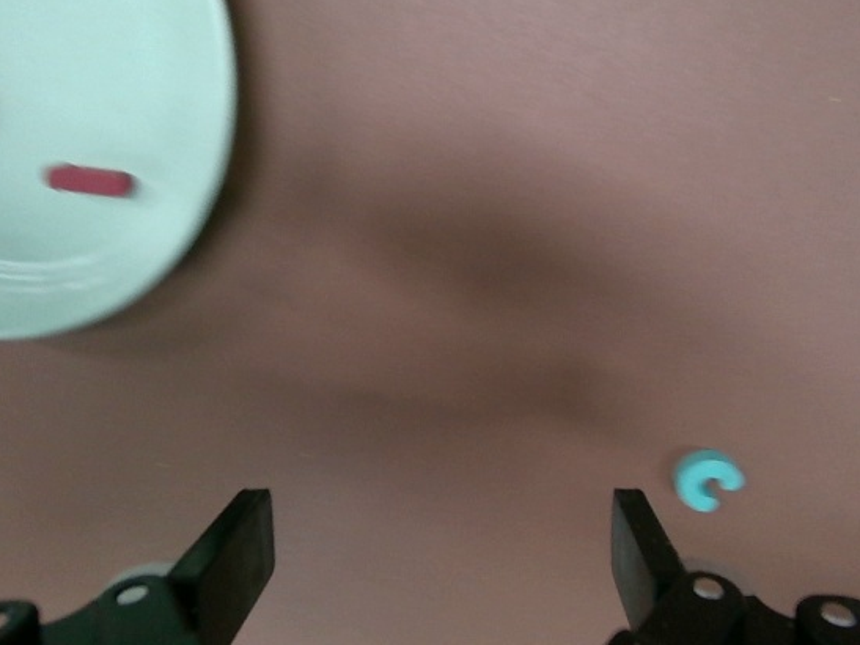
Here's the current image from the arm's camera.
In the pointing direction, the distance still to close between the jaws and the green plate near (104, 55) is 0.058 metres.
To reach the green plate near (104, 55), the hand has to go left.
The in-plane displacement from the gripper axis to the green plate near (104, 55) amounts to 0.121 metres left and 0.134 metres up.
